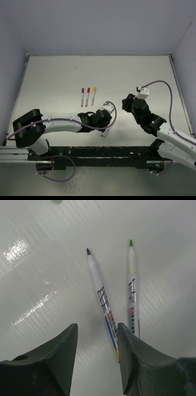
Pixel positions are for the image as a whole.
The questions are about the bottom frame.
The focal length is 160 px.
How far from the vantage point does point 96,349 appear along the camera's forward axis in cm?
18.2

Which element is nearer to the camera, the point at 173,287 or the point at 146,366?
the point at 146,366

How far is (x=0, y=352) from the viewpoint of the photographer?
0.179m

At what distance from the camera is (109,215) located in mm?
161

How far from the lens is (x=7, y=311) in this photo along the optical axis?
6.81 inches

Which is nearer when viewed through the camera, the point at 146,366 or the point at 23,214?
the point at 146,366

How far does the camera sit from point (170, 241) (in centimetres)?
16.6

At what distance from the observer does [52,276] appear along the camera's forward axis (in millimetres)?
169

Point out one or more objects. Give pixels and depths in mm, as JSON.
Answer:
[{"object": "blue-tipped white plastic pen", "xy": [100, 294], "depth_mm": 170}, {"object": "green-tipped white pen", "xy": [131, 290], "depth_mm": 167}, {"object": "white tabletop", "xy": [177, 249], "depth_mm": 167}]

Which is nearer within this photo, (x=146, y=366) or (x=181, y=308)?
(x=146, y=366)

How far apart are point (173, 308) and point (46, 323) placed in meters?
0.143

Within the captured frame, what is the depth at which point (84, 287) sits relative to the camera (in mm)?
171

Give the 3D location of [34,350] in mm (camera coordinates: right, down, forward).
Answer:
(-34, 28, 86)

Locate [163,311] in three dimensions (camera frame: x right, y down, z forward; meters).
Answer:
(0.074, 0.015, 0.177)

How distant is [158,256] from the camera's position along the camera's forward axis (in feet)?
0.551

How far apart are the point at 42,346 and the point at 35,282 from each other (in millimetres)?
95

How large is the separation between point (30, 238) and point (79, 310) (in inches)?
3.48

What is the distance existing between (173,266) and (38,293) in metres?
0.148
